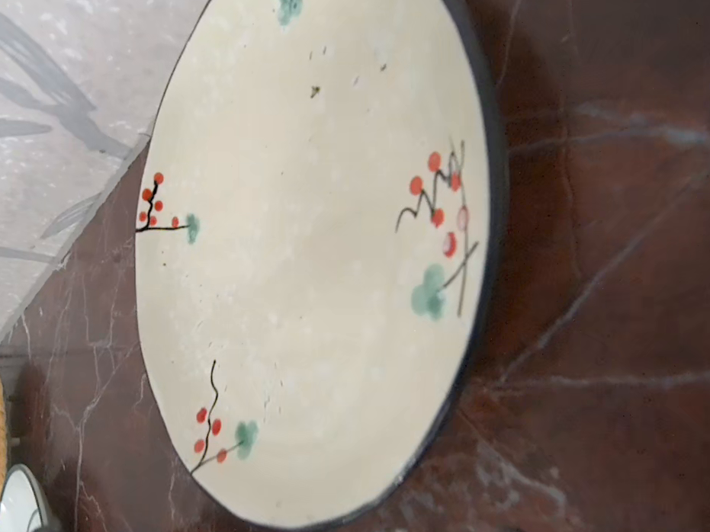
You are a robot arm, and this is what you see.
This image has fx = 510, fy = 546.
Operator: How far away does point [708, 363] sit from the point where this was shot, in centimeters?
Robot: 11.7 cm.
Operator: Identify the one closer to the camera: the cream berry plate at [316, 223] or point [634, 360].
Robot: point [634, 360]
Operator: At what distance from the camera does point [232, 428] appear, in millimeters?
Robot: I'd say 208 mm.
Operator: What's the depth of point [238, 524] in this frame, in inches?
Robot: Around 8.8 in.
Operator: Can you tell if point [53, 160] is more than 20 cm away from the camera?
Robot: yep
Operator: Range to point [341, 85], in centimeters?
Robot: I'd estimate 17.7 cm.
